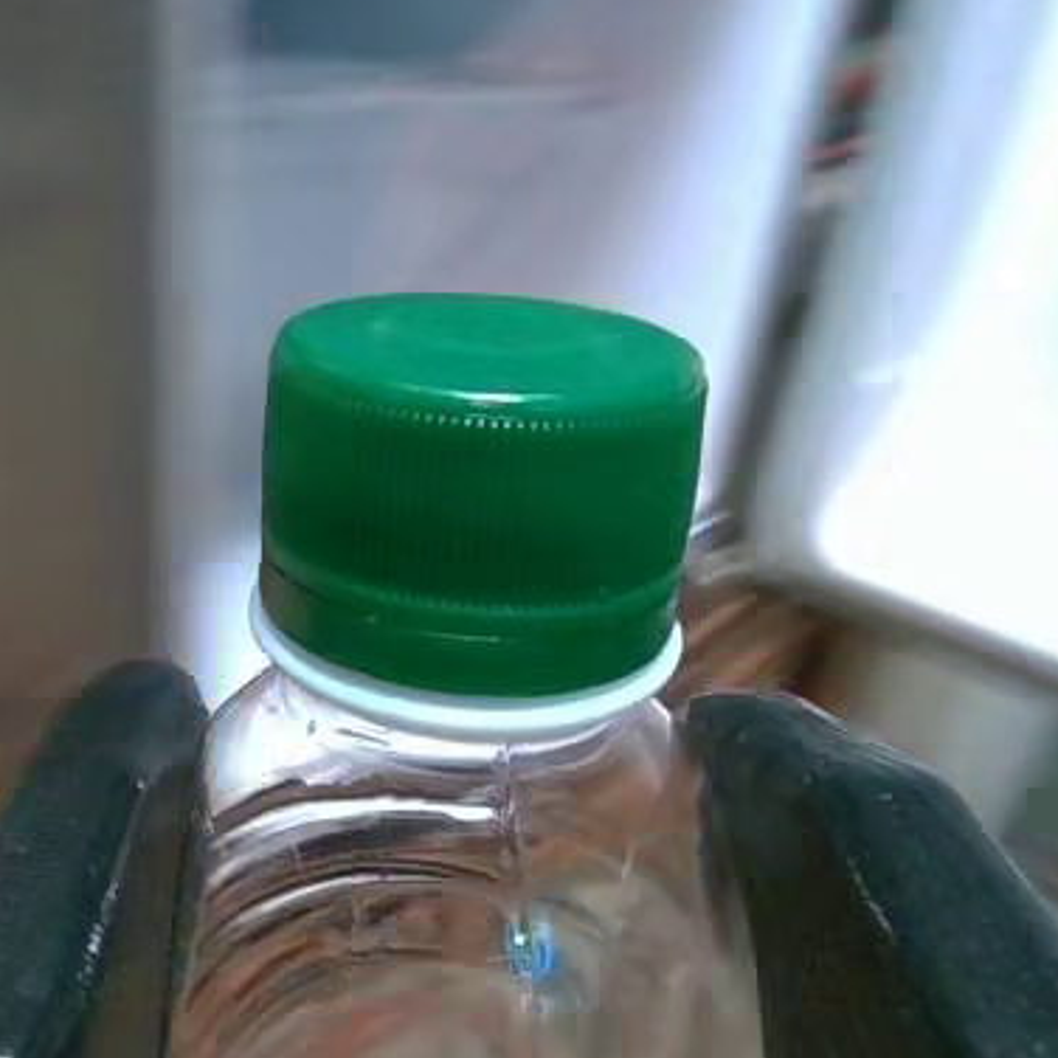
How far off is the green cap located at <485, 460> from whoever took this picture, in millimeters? 68 millimeters
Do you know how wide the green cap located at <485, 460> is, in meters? 0.029 meters
